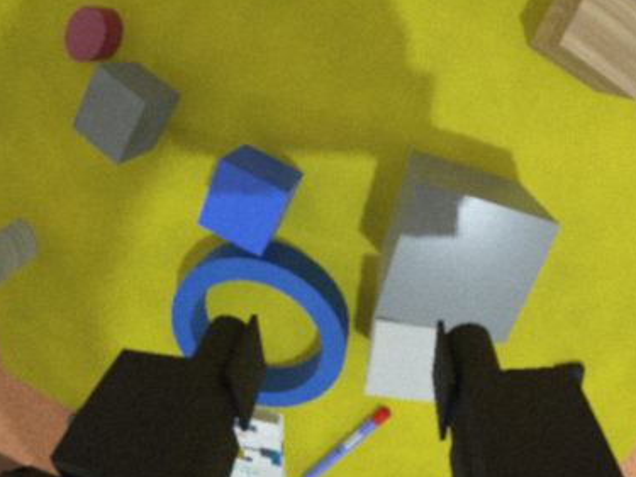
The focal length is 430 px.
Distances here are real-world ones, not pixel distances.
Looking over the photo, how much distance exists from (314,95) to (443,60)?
6.2cm

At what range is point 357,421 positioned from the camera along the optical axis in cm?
27.2

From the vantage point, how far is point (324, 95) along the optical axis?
0.19 meters

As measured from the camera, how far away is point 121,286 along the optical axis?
10.26 inches

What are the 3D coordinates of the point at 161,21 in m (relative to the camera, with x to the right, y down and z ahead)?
(-0.085, -0.109, 0.191)

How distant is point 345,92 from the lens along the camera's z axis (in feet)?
0.62

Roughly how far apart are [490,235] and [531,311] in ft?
0.33

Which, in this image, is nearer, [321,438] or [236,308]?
[236,308]

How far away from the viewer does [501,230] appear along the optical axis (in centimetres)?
14.5

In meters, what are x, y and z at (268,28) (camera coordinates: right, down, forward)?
(-0.027, -0.098, 0.185)

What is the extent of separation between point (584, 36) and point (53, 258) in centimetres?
33.2

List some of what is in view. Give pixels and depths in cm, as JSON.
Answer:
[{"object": "cap", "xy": [94, 34], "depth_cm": 18.2}, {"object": "pencil", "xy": [346, 445], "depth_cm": 27.3}, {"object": "block", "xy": [248, 197], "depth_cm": 18.3}, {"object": "cube", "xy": [462, 248], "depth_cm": 15.0}]

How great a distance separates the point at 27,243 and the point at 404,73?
26.5 cm

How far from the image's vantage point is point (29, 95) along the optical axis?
8.68 inches

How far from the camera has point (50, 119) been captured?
22.4cm

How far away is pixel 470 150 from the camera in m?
0.19
